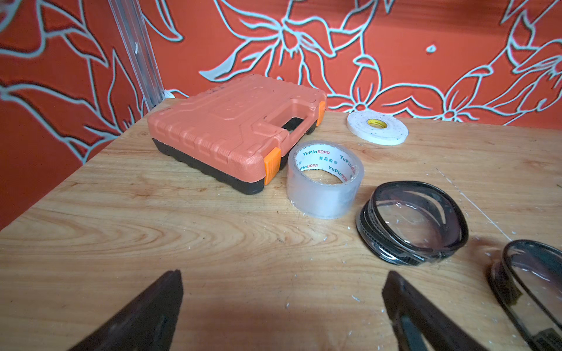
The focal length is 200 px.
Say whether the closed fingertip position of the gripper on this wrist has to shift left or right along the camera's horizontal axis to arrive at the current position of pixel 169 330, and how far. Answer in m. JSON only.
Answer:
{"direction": "left", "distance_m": 0.049}

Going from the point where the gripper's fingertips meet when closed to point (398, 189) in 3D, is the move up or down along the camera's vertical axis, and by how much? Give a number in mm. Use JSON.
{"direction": "up", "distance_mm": 29}

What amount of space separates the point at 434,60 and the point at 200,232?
53.0 centimetres

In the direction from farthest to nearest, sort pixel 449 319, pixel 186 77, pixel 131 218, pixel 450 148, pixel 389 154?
1. pixel 186 77
2. pixel 450 148
3. pixel 389 154
4. pixel 131 218
5. pixel 449 319

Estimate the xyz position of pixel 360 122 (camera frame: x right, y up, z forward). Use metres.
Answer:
(0.155, 0.090, 0.400)

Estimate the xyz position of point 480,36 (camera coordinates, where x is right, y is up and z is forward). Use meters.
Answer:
(0.387, 0.247, 0.387)

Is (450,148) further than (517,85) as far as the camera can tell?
No

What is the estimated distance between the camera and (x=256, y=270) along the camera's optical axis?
0.183 metres

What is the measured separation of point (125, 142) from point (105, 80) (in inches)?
5.03

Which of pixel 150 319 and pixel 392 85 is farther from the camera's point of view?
pixel 392 85

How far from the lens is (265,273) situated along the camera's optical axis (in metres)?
0.181

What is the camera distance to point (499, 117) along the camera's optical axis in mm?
488

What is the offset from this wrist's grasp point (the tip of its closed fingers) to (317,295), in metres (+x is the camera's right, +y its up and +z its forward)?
(0.029, -0.051, 0.075)

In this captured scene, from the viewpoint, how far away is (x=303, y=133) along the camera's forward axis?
0.307m

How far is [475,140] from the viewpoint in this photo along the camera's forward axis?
0.403m

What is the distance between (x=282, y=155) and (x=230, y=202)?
8.6 cm

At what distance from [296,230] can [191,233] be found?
11.2 cm

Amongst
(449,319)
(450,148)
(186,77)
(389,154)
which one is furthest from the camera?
(186,77)

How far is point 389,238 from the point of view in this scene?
18.4 centimetres

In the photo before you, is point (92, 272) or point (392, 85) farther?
point (392, 85)

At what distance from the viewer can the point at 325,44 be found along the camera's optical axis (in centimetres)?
40.1

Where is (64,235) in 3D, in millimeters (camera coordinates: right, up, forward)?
(-220, -62, 197)

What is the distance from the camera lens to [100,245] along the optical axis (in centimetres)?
19.1

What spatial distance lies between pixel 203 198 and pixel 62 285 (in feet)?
0.426

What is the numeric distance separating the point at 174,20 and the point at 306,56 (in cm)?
26.5

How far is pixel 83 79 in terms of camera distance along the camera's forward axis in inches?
12.48

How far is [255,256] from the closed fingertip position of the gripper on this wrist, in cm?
10.5
